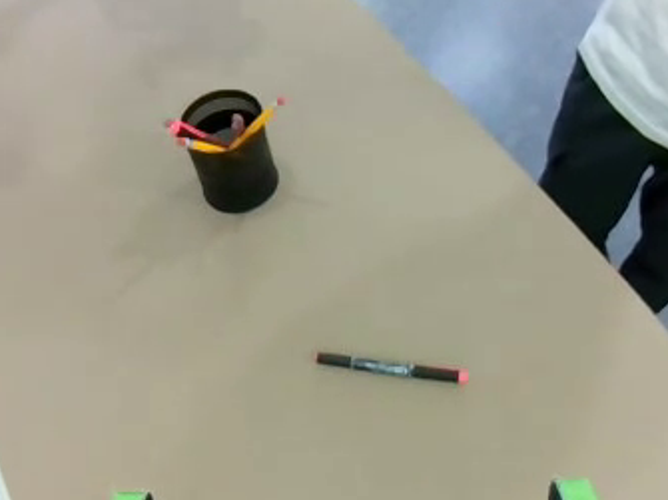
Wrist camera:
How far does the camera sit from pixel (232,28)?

~89.8 centimetres

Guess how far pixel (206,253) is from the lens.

~71.5 centimetres

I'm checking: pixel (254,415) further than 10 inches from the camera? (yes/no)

yes

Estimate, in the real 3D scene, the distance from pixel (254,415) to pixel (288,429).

~3.4 centimetres

